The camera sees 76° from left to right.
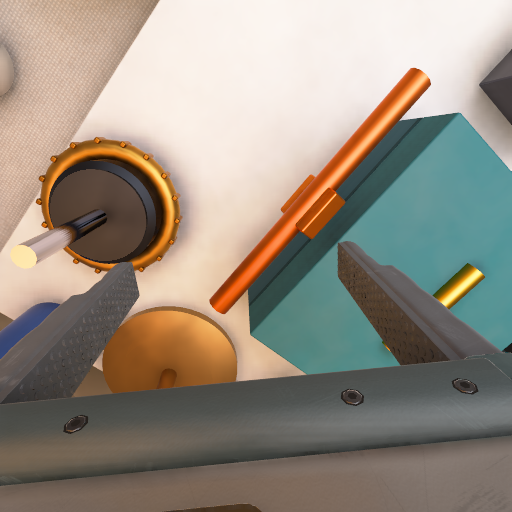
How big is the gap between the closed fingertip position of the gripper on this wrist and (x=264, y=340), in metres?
0.109

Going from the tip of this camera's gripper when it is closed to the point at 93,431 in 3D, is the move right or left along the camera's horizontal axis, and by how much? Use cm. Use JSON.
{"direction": "left", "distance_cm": 2.1}

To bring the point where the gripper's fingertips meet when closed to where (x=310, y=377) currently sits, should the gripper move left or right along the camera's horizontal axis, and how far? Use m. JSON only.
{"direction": "right", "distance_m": 0.025}

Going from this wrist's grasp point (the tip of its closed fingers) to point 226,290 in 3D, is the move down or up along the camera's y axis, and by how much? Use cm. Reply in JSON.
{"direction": "down", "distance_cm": 2.1}

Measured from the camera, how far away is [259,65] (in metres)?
0.334

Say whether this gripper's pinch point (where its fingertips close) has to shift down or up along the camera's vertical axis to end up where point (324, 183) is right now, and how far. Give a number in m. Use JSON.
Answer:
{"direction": "up", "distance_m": 0.065}

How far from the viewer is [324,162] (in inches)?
14.52

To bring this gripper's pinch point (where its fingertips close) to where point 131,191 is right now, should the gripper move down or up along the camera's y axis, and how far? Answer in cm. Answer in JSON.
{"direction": "up", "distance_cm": 7.0}

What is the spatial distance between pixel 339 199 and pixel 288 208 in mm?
41

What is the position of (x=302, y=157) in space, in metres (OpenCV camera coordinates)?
(0.052, -0.111, 0.366)

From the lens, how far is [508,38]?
33.6 centimetres

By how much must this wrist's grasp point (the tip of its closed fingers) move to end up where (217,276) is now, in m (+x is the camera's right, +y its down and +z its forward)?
(-0.037, 0.017, 0.202)

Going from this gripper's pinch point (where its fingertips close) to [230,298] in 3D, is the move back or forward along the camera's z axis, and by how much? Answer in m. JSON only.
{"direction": "forward", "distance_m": 0.072}

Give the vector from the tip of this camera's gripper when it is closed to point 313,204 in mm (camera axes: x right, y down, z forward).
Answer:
(57, -49, 47)

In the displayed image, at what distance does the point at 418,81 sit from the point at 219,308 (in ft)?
0.755

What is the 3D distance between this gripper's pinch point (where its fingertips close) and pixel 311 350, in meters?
0.135

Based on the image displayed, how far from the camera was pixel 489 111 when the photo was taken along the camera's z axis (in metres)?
0.359

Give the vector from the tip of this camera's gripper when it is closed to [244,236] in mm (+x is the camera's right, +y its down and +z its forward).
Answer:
(-2, -32, 186)

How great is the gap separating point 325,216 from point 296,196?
0.034 m

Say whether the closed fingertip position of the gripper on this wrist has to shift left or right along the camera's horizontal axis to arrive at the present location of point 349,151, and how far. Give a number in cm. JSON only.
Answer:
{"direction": "right", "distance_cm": 8.3}
